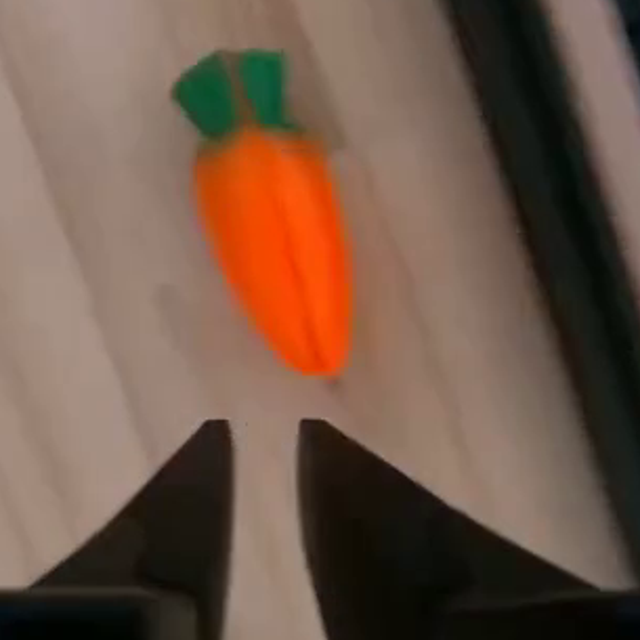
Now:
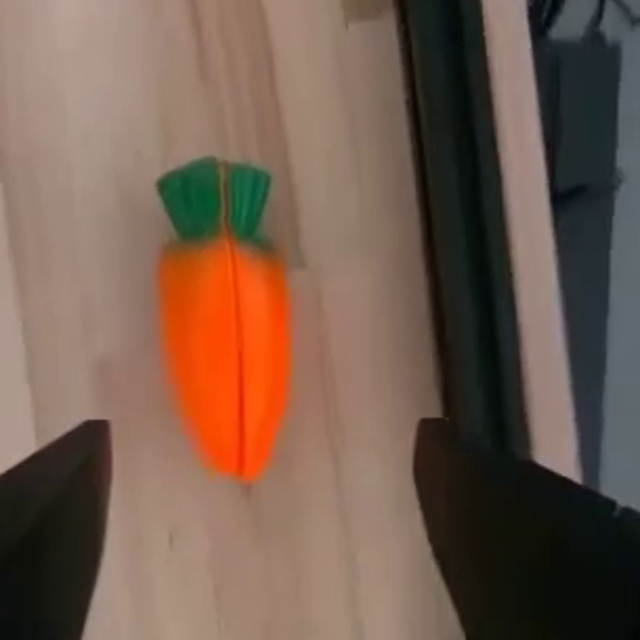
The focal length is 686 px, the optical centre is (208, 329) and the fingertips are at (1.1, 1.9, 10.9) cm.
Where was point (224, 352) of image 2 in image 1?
[273, 245]
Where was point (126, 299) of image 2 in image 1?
[174, 221]
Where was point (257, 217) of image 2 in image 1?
[278, 100]
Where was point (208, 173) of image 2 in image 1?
[215, 66]
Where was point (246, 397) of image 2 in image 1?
[306, 287]
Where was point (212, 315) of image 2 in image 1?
[254, 211]
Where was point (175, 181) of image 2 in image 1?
[187, 85]
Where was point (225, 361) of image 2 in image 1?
[276, 255]
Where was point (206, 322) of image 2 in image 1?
[248, 219]
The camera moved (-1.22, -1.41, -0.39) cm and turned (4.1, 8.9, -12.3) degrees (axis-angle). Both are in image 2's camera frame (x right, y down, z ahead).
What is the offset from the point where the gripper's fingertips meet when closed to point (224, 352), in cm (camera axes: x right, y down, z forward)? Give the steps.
Match in image 1: (273, 245)
Lens distortion: small
Without the rotation = (273, 245) rotated by (-4.1, -8.9, 12.3) degrees = (178, 299)
Shift in y = 299 - 352 = -53 px
Pixels from centre = 299 - 329 = -30 px
Depth = (focal length * move down - pixels from centre * move ahead) / shift = (686 * (-1.41) - (-30) * (-0.39)) / (-53) = (-967.26 - 11.7) / (-53) = -978.96 / (-53) = 18.5 cm
Right of the camera = (x - centre x) * depth / focal length = (224 - 208) * 18.5 / 686 = 0.4 cm
Down from the camera = (y - centre y) * depth / focal length = (352 - 329) * 18.5 / 686 = 0.6 cm
Offset = (right, down, depth) - fingertips = (0.4, 0.6, 18.5) - (1.1, 1.9, 10.9) = (-0.7, -1.3, 7.6) cm
Would closing now pinch that exact spot? no
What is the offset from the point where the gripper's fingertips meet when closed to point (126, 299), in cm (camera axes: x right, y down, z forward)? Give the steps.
Match in image 1: (174, 221)
Lens distortion: small
Without the rotation = (174, 221) rotated by (-4.1, -8.9, 12.3) degrees = (86, 253)
Shift in y = 253 - 299 = -46 px
Pixels from centre = 253 - 329 = -76 px
Depth = (focal length * move down - pixels from centre * move ahead) / shift = (686 * (-1.41) - (-76) * (-0.39)) / (-46) = (-967.26 - 29.64) / (-46) = -996.9 / (-46) = 21.7 cm
Right of the camera = (x - centre x) * depth / focal length = (126 - 208) * 21.7 / 686 = -2.6 cm
Down from the camera = (y - centre y) * depth / focal length = (299 - 329) * 21.7 / 686 = -0.9 cm
Offset = (right, down, depth) - fingertips = (-2.6, -0.9, 21.7) - (1.1, 1.9, 10.9) = (-3.7, -2.8, 10.8) cm
Would closing now pinch that exact spot? no
